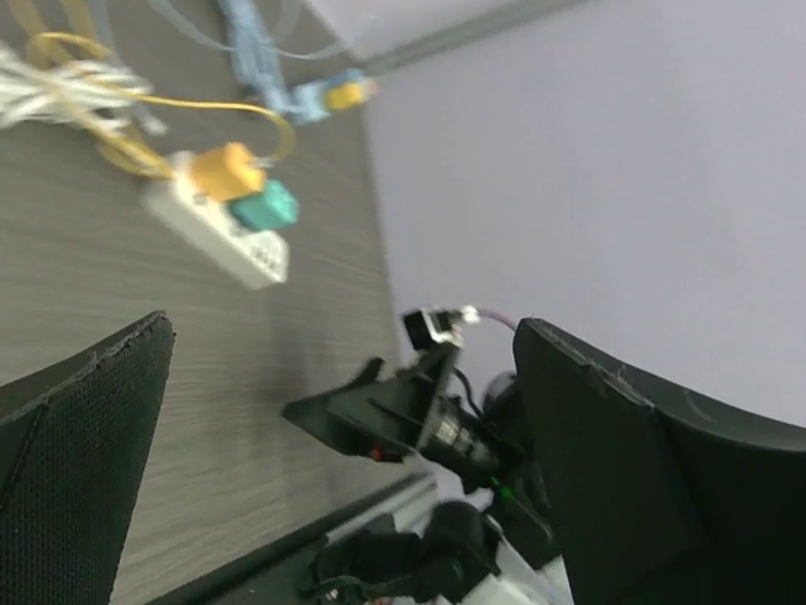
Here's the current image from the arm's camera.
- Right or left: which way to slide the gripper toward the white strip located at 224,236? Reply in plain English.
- With respect to the fingers, the white strip located at 224,236 is located on the left.
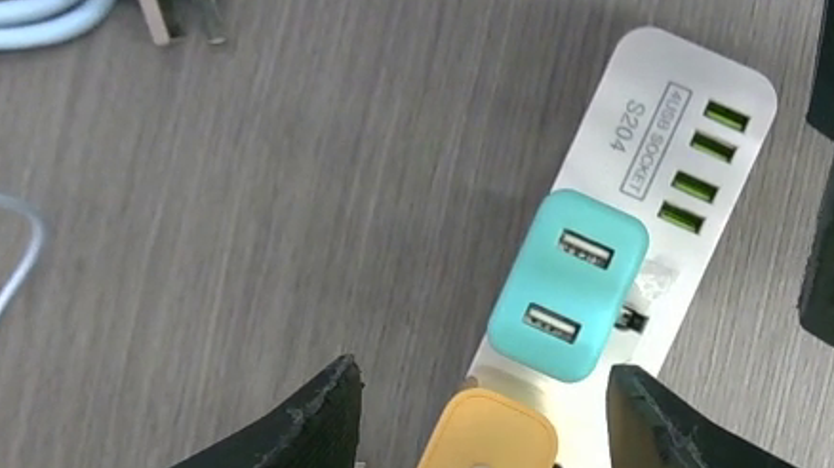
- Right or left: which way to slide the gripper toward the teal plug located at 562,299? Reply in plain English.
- With respect to the fingers, the teal plug located at 562,299 is located on the right.
